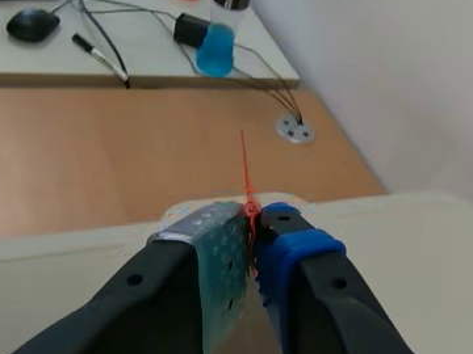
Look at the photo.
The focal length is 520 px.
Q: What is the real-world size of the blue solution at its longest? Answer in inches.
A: 3.6
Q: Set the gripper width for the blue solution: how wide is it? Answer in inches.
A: 2.4
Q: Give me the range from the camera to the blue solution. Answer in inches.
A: 36.9
